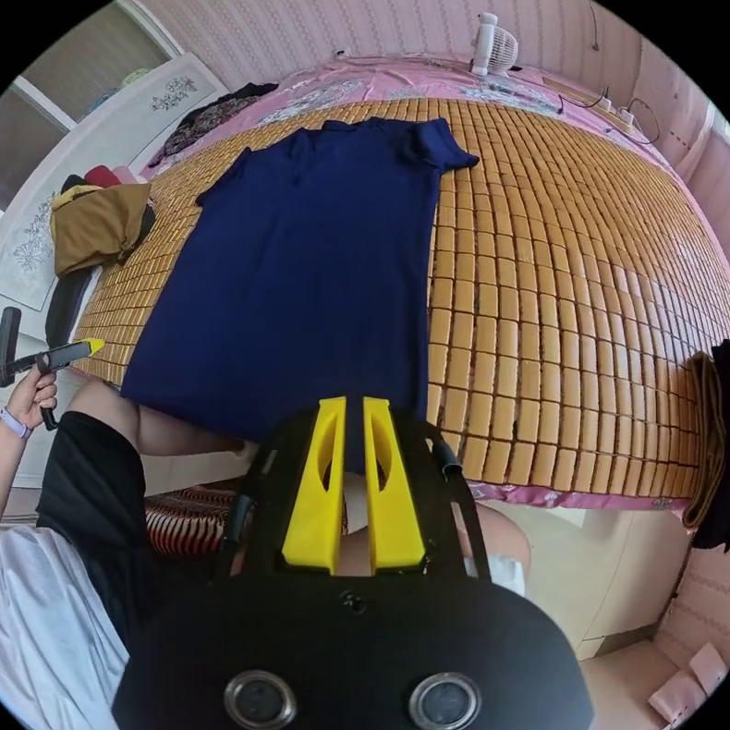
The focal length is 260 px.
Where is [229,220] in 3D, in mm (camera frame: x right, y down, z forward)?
(-253, -284, 421)

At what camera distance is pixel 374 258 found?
31.6 cm

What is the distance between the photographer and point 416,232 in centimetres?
31.9

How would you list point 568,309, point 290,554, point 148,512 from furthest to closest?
point 148,512, point 568,309, point 290,554

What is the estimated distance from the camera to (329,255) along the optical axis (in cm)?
32.9

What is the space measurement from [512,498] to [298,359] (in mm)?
280

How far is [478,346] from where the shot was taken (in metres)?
0.260

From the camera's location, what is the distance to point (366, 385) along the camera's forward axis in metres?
0.271

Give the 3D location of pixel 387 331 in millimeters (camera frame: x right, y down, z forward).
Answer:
(25, -37, 284)

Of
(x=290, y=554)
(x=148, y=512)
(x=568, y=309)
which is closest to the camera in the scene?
(x=290, y=554)

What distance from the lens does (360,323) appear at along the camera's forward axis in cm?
29.2

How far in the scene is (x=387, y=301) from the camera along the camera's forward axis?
29.4 cm

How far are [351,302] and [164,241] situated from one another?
541mm

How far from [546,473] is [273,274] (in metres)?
0.402

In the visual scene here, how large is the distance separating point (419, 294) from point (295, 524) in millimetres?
274

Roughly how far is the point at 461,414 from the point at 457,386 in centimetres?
2.8

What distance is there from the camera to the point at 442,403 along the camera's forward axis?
0.251 m

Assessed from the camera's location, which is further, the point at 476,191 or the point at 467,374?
the point at 476,191

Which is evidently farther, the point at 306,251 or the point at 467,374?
the point at 306,251

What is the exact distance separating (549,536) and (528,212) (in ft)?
2.881

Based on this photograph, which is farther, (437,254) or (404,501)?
(437,254)

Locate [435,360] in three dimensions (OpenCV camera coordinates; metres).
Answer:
(0.073, -0.005, 0.265)

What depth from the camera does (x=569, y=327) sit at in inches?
9.57
